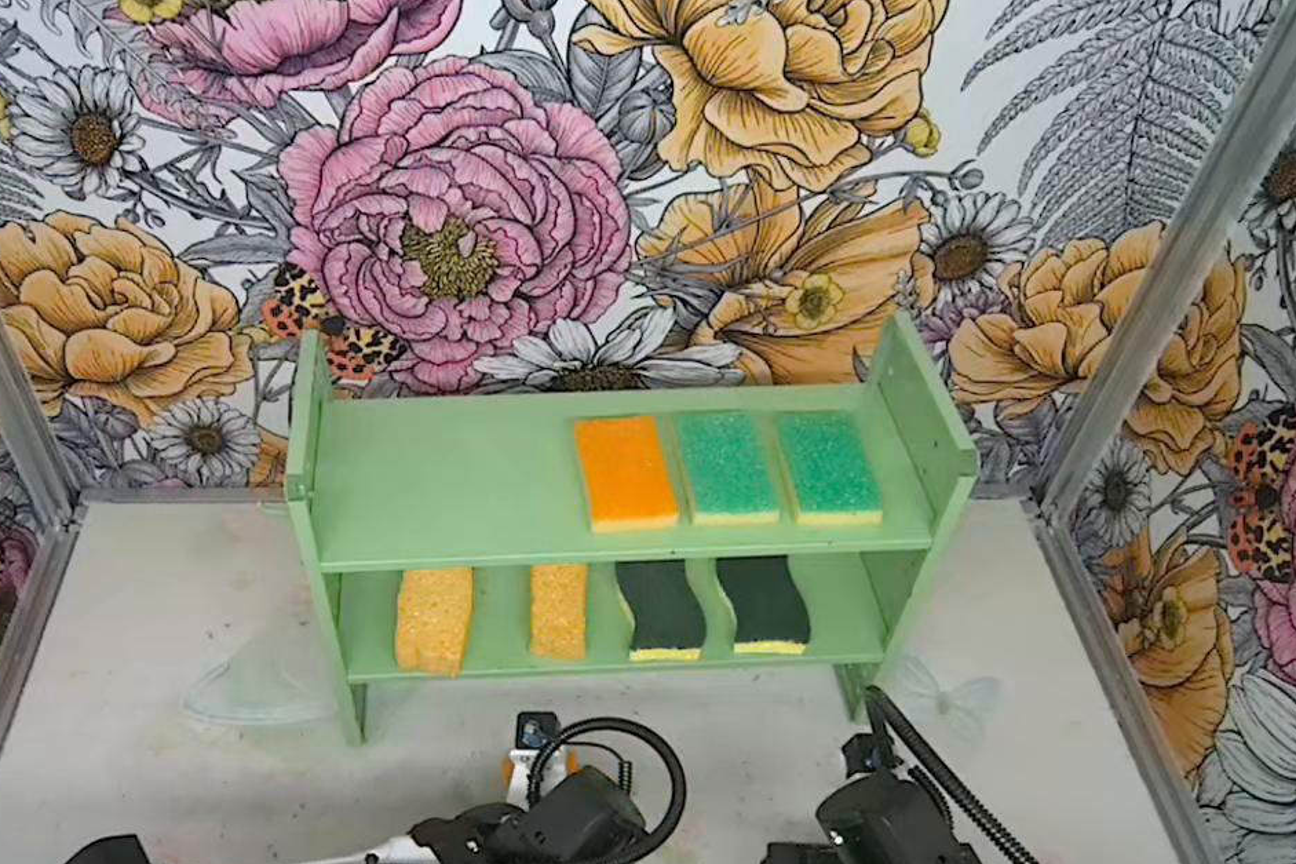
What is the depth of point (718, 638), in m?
0.948
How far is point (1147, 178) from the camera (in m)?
0.997
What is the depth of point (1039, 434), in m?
1.241
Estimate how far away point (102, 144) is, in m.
0.961
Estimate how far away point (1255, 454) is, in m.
0.960
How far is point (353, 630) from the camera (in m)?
0.950
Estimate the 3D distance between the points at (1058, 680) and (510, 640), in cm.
59.3
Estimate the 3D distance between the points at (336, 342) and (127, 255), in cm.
22.2
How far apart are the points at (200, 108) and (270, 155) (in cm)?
7.1
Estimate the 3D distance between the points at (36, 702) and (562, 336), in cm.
66.3
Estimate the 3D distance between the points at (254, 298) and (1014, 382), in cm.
84.1
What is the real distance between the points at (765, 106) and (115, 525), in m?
0.841
